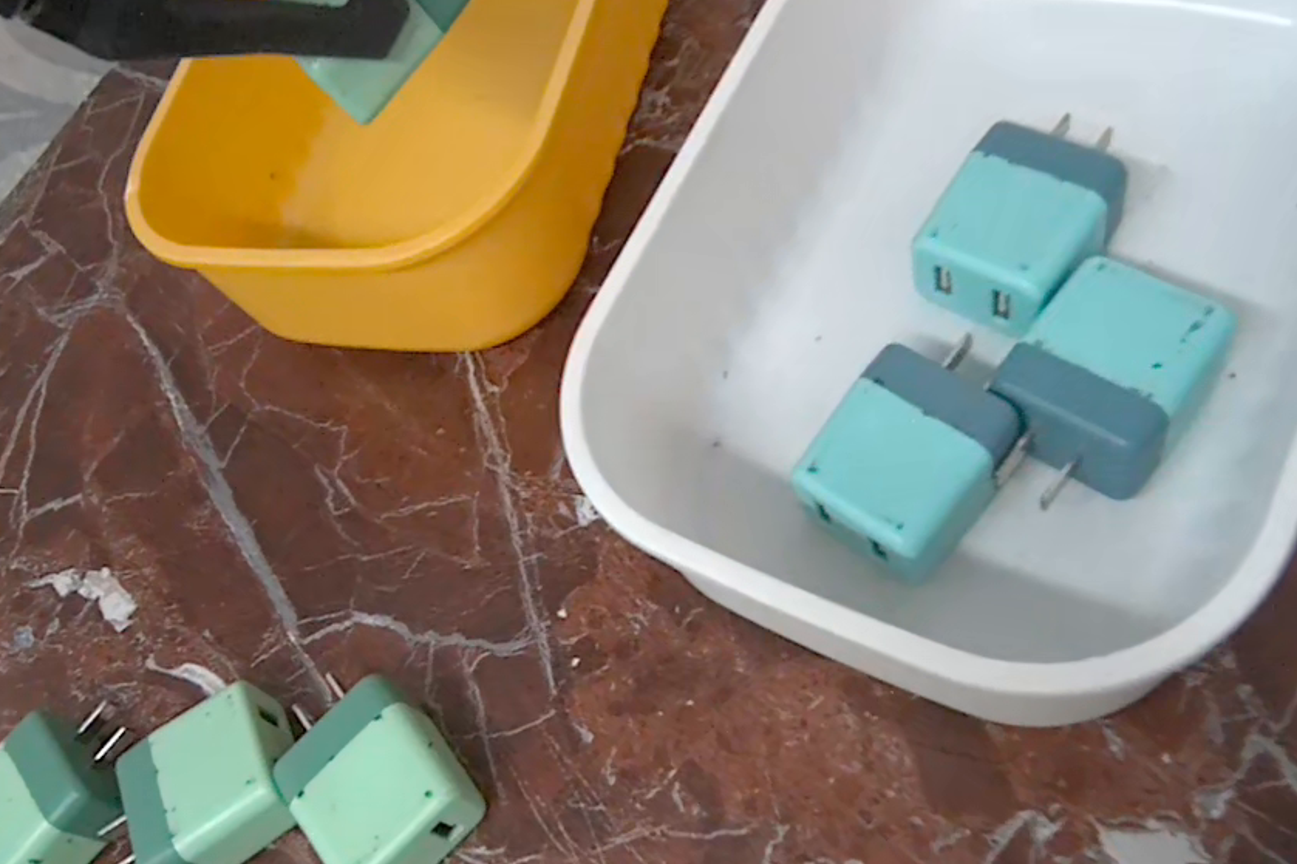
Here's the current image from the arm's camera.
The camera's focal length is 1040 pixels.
- Would nudging the camera rightward bring the blue plug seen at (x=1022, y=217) closer to the middle of the view?
- yes
- Which way must the camera pan, right or left, for the blue plug to arrive at the middle of the frame?
- right
